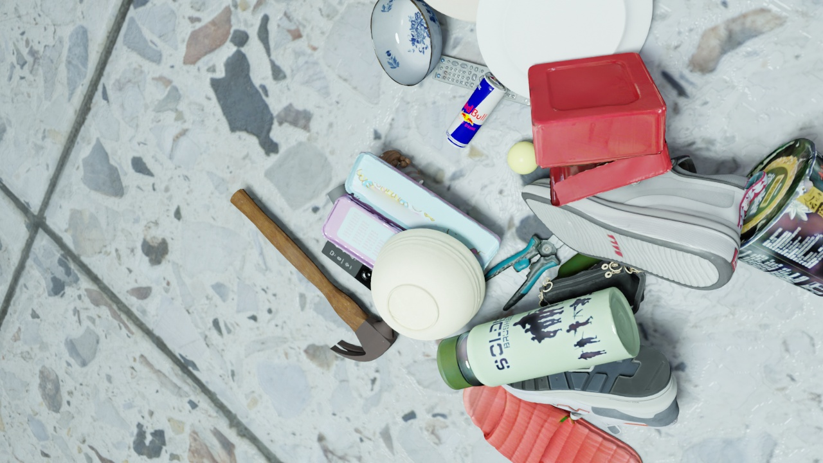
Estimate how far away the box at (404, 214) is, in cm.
77.1
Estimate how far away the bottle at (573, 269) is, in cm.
72.7
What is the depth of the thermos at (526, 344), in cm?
68.3
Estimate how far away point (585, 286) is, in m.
0.666
